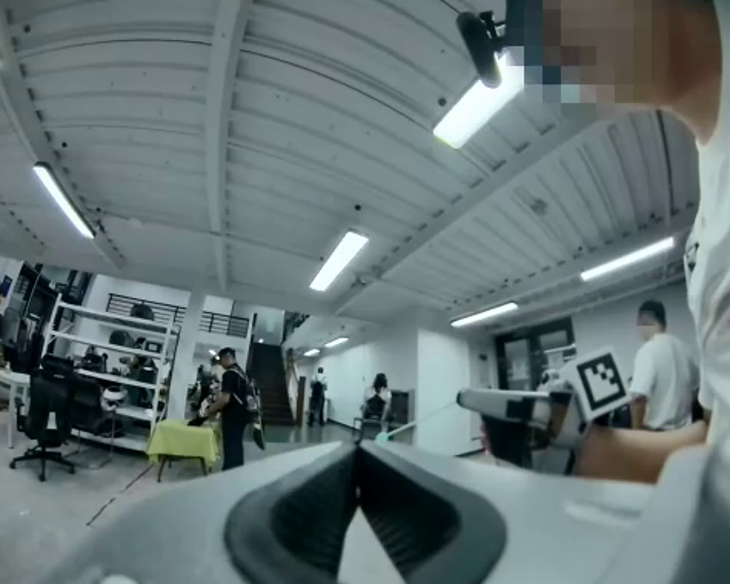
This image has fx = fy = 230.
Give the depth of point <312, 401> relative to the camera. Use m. Somewhere near 4.44 m.
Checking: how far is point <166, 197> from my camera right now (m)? Roughly 2.00 m from the viewpoint.
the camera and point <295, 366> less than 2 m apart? No
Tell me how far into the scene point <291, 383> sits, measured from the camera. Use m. It's about 4.45 m away.
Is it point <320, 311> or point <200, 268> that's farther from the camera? Probably point <320, 311>.
